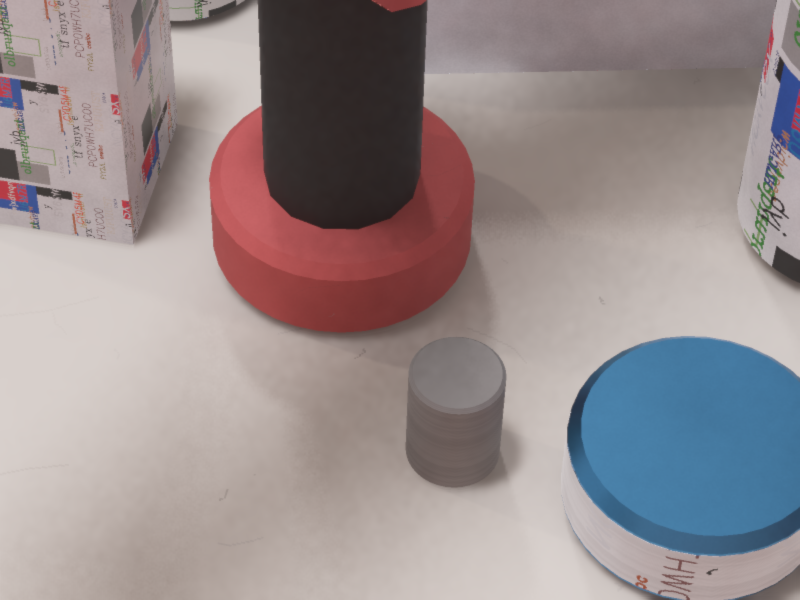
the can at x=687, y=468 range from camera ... 715 mm
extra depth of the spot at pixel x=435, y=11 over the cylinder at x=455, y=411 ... 129 mm
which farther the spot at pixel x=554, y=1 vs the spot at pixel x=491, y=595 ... The spot at pixel x=554, y=1
